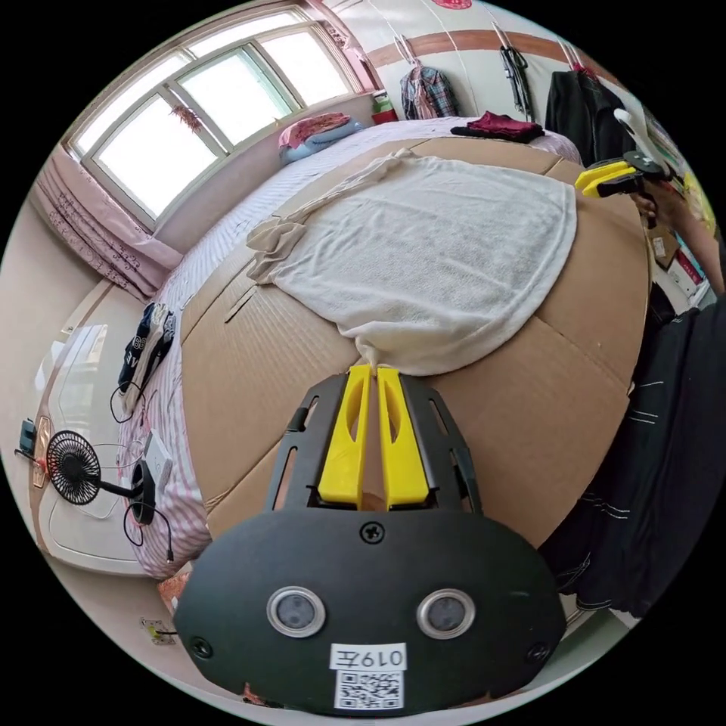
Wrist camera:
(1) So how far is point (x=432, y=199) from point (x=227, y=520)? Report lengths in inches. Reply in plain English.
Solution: Close to 24.4 inches.
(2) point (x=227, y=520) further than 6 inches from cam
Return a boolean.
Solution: True
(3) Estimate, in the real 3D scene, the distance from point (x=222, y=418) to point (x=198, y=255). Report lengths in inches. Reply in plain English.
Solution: It's about 55.9 inches.
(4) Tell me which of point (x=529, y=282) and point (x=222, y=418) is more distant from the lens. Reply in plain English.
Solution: Point (x=222, y=418), it's more distant.
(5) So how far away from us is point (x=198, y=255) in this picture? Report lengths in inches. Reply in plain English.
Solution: Maybe 40.7 inches.
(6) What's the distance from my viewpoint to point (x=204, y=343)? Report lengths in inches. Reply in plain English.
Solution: I'd estimate 16.6 inches.
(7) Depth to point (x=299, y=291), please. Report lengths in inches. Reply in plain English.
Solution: Around 12.9 inches.
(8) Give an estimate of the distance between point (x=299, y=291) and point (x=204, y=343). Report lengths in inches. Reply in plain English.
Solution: Looks like 11.9 inches.
